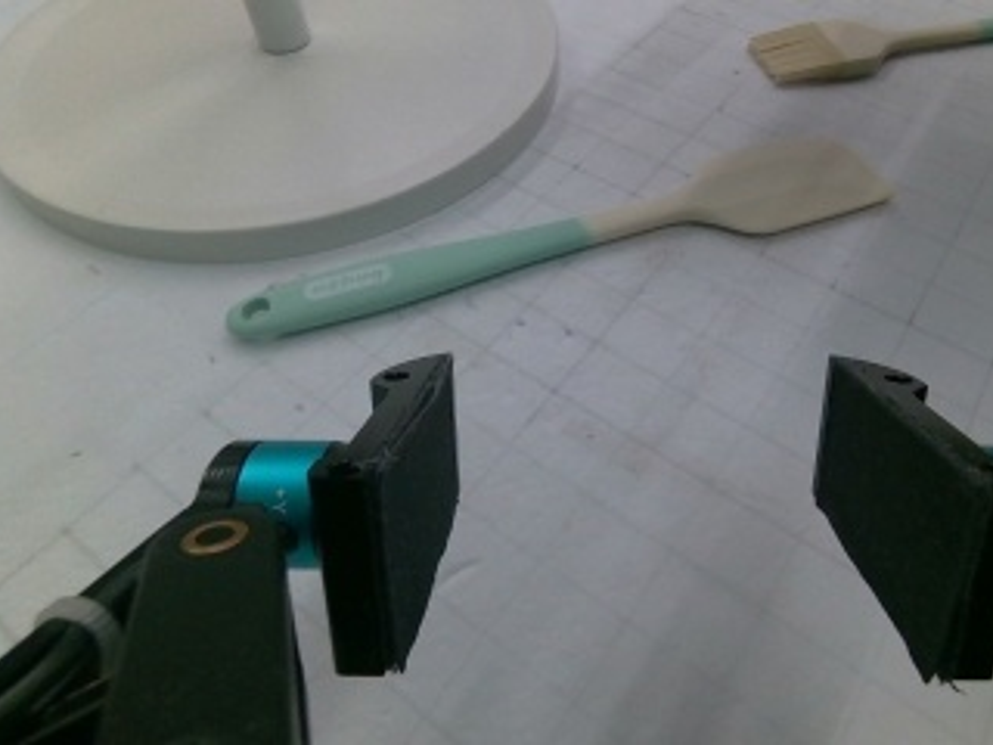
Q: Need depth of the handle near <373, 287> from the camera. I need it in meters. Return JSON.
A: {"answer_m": 0.191}
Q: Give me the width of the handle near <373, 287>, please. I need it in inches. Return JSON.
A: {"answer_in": 0.6}
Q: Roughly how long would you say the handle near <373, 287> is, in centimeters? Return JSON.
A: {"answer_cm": 10.7}
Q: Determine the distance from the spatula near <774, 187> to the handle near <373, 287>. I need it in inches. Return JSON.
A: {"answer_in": 5.3}
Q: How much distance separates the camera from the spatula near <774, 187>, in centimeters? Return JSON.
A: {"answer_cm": 22.7}
